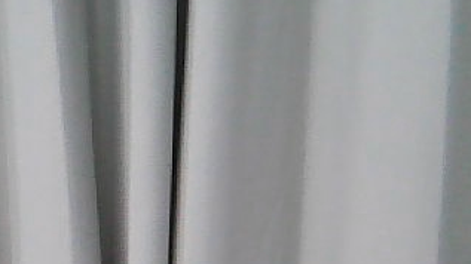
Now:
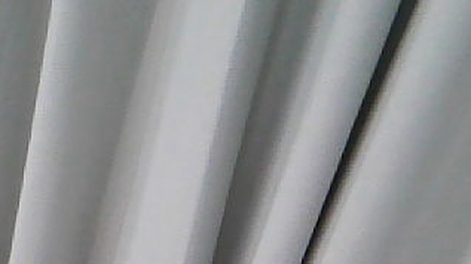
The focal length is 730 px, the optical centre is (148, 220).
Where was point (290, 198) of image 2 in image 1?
[140, 113]
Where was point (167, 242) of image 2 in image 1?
[47, 189]
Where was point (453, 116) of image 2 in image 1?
[249, 6]
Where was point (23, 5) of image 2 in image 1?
out of view
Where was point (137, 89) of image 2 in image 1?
out of view
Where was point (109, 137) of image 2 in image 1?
out of view
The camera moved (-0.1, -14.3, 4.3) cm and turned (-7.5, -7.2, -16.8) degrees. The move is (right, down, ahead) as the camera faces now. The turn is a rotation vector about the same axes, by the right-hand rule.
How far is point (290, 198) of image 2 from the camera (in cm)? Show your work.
Match in image 1: (140, 113)
Lens distortion: small
Corrected for the turn = (140, 113) rotated by (7.5, 7.2, 16.8) degrees = (279, 29)
Disparity in y = 29 − 198 = -169 px
Pixels from centre = 29 − 220 = -191 px
Depth = (focal length × move down − pixels from centre × move ahead) / disparity = (730 × (-14.3) − (-191) × 4.3) / (-169) = (-10439 − (-821.3)) / (-169) = -9617.7 / (-169) = 56.9 cm
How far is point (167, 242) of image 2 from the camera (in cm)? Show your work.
Match in image 1: (47, 189)
Lens distortion: small
Corrected for the turn = (47, 189) rotated by (7.5, 7.2, 16.8) degrees = (165, 79)
Disparity in y = 79 − 242 = -163 px
Pixels from centre = 79 − 220 = -141 px
Depth = (focal length × move down − pixels from centre × move ahead) / disparity = (730 × (-14.3) − (-141) × 4.3) / (-163) = (-10439 − (-606.3)) / (-163) = -9832.7 / (-163) = 60.3 cm
